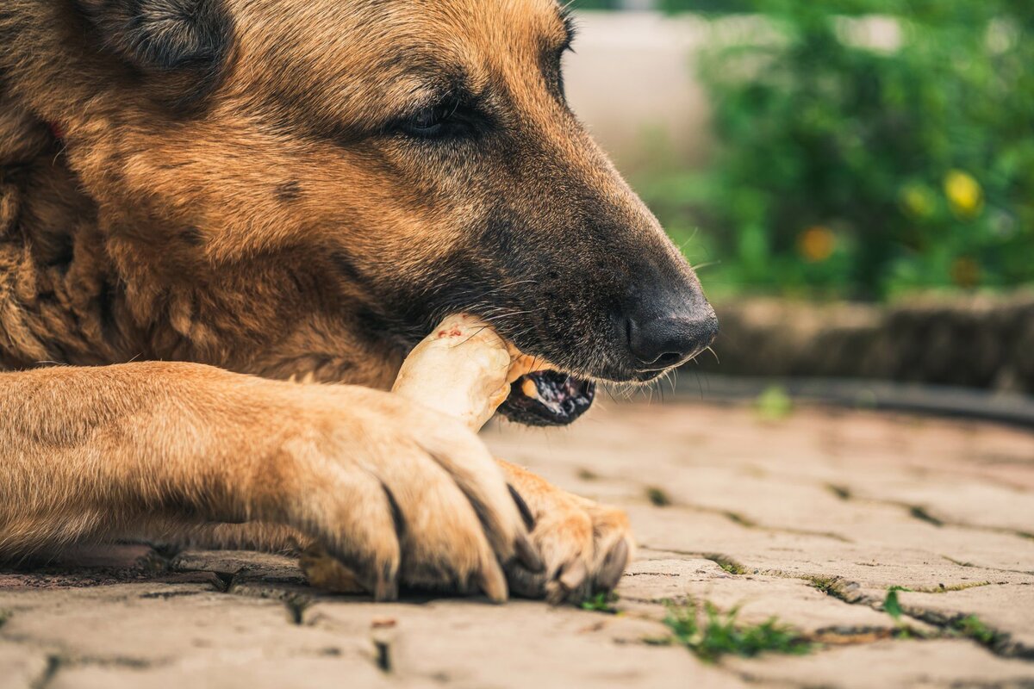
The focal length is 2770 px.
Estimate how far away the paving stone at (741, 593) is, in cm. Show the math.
Endpoints: (618, 589), (887, 615)
Actual size: about 9.6 cm
Apparent size = sqrt((887 - 618)^2 + (615 - 589)^2) = 270 px
Distance = focal length * actual size / apparent size = 2770 * 9.6 / 270 = 98.5 cm
